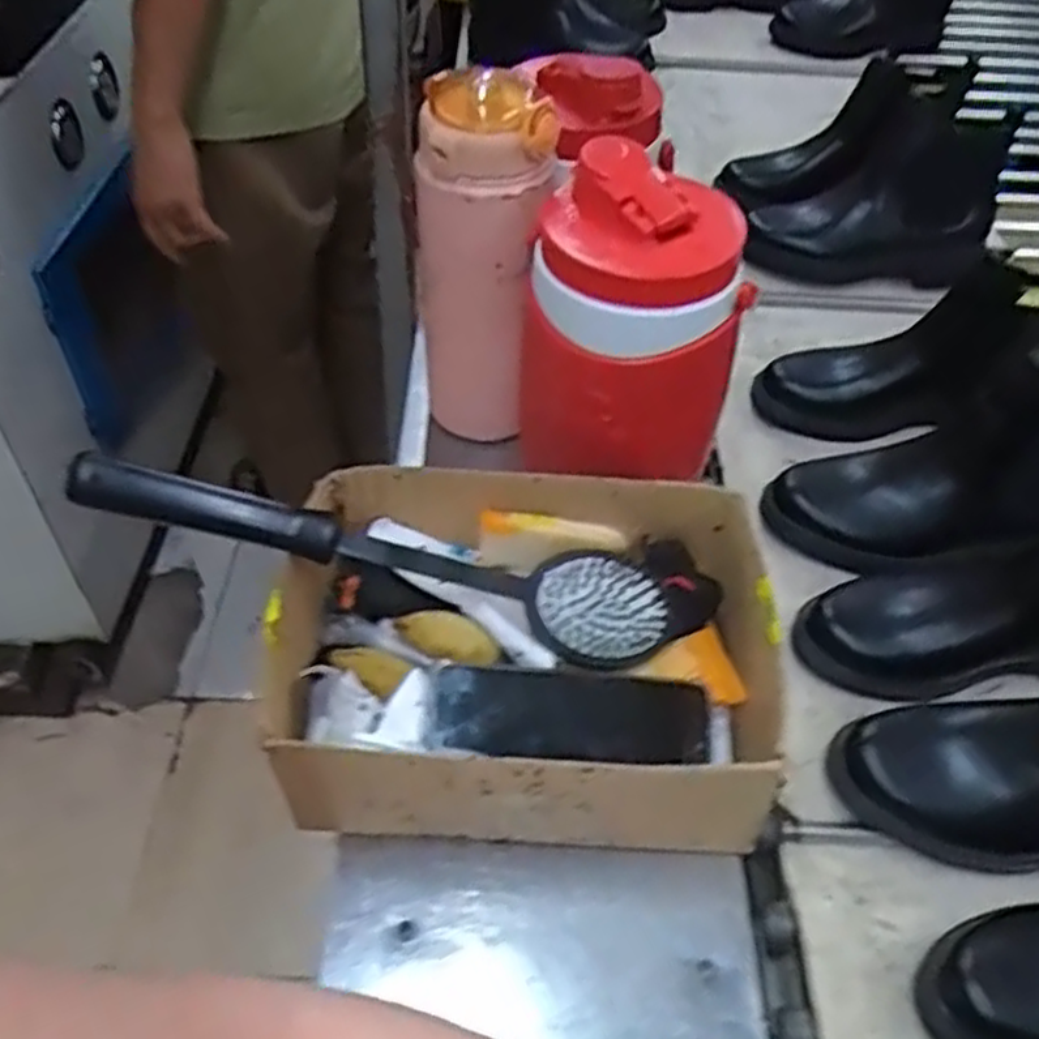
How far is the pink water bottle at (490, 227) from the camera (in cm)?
69.4
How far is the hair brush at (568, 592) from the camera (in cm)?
55.6
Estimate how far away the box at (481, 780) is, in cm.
57.3
